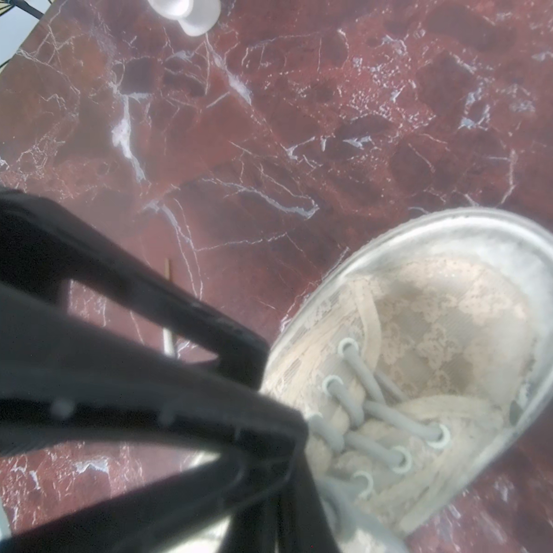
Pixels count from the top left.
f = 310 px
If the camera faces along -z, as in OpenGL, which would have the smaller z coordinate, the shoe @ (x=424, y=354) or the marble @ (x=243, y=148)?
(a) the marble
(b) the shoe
a
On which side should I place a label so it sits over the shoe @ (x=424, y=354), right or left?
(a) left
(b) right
b
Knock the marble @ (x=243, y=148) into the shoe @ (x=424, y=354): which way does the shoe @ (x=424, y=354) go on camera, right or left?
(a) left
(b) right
b
